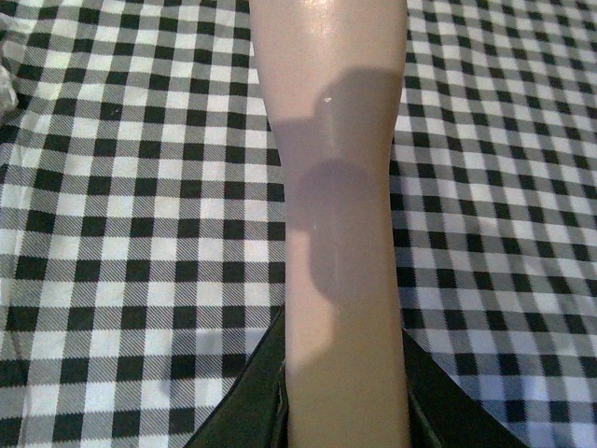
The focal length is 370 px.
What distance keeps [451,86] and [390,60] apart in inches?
6.42

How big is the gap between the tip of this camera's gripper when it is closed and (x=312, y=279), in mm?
32

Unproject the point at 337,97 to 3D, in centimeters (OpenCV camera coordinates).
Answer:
(0.8, -2.8, 8.0)

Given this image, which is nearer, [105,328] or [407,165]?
[105,328]

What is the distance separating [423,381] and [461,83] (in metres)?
0.211

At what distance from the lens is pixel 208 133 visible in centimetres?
18.7

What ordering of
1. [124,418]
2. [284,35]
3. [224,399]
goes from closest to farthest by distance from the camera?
[224,399], [284,35], [124,418]

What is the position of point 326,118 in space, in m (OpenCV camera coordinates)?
(0.006, -0.024, 0.080)

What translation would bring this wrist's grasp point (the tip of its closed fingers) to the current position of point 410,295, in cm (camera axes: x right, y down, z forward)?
(4.5, 0.9, 7.4)

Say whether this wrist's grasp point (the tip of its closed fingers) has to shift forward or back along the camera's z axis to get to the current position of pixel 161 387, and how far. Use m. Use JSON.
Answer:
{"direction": "forward", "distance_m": 0.046}

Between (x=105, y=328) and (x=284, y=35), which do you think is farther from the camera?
(x=105, y=328)

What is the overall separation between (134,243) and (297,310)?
4.57 inches

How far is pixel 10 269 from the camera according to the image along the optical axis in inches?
5.90

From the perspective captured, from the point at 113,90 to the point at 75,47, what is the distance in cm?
3.4

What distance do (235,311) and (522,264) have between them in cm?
14.7

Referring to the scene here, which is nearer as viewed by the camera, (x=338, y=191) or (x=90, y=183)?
(x=338, y=191)

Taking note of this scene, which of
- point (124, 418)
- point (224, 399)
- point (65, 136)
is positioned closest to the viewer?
point (224, 399)

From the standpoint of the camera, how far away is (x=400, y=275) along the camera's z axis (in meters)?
0.177

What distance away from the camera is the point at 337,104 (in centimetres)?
8.0

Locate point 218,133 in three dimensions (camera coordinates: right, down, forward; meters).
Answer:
(-0.040, -0.048, 0.188)

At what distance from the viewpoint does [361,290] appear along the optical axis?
7.0 cm

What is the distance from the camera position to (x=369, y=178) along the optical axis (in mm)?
78

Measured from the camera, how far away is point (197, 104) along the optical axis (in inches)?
7.54

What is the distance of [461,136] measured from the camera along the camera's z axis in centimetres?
21.2

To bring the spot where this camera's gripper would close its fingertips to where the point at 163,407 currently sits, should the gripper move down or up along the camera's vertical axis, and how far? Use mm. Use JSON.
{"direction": "down", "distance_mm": 47}

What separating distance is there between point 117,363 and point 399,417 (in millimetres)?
122

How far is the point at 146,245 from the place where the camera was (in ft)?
0.536
